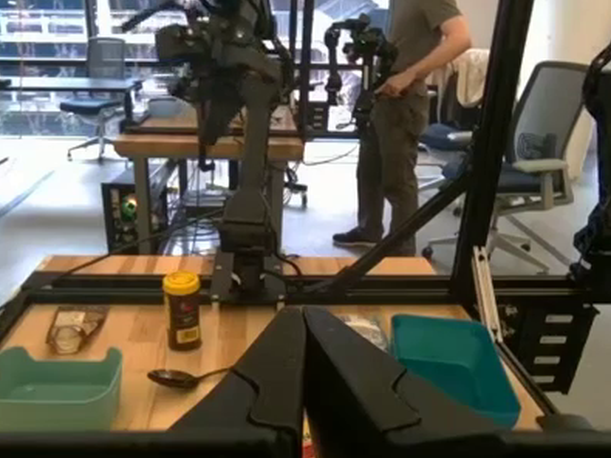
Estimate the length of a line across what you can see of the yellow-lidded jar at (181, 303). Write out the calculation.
Actual size ≈ 11.4 cm
Edges: (181, 271), (181, 350)
Size in pixels = 350 - 271 = 79 px
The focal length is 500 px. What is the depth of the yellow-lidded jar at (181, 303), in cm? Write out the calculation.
Distance = focal length × actual size / size in pixels = 500 × 11.4 / 79 = 72.2 cm
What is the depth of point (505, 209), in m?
2.688
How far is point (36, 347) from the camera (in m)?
0.710
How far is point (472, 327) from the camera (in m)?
0.679
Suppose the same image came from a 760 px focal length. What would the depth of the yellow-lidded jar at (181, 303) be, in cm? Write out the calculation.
Distance = focal length × actual size / size in pixels = 760 × 11.4 / 79 = 109.7 cm
